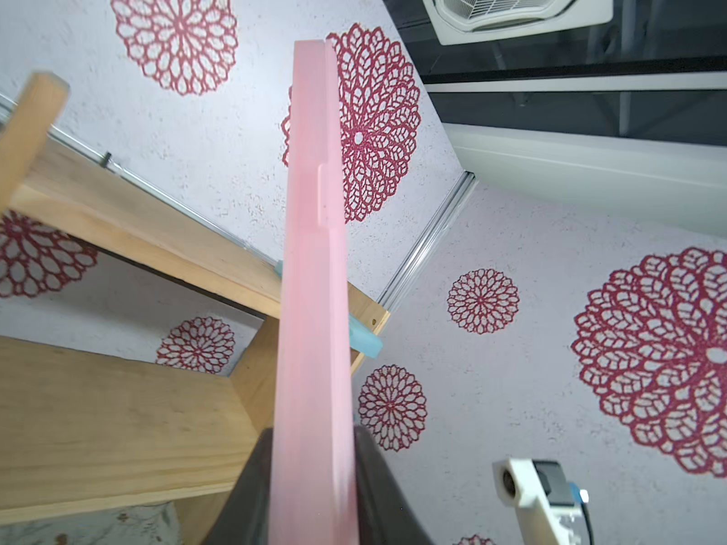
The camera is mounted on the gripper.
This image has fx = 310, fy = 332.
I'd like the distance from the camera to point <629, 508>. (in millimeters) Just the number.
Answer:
612
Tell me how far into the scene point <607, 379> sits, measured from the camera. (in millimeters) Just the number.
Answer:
687
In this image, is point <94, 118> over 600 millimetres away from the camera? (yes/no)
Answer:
no
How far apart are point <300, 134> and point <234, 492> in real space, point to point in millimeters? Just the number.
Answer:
102
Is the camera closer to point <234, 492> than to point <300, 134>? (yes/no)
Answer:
yes
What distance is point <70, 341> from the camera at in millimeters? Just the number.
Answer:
465
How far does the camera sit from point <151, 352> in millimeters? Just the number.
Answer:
569
